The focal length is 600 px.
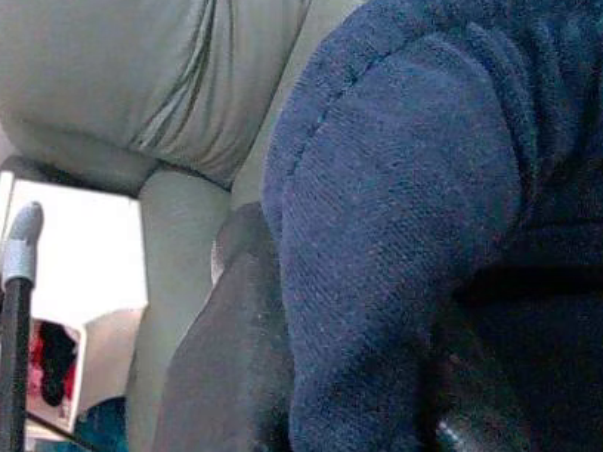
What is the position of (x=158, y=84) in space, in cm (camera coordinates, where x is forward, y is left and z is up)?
(94.6, 23.2, 23.0)

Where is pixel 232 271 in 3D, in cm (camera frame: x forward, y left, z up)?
(7.0, 0.8, -0.5)

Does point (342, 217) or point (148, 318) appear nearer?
point (342, 217)

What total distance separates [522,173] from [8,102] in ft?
3.596

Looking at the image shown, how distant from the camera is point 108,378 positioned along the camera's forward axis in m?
1.004

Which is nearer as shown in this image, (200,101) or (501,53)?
(501,53)

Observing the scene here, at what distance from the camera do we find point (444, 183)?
5.7 cm

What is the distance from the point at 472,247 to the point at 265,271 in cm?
2.2

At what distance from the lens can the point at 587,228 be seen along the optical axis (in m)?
0.092

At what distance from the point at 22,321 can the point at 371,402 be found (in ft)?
1.202

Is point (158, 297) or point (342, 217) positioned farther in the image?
point (158, 297)

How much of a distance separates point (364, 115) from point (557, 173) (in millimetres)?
38

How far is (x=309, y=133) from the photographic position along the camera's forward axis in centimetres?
6.2

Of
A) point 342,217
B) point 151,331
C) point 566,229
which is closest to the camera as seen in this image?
point 342,217

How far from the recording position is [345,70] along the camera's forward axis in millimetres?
62

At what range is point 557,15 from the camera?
7.3cm

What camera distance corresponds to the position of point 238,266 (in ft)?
0.228

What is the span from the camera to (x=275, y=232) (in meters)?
0.064

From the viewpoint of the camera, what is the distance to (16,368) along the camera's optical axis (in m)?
0.330

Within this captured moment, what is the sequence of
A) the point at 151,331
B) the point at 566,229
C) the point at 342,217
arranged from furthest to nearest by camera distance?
the point at 151,331
the point at 566,229
the point at 342,217

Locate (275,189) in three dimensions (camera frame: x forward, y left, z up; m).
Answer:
(0.064, 0.003, 0.004)

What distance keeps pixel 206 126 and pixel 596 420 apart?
0.929m

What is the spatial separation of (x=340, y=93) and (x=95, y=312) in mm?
920
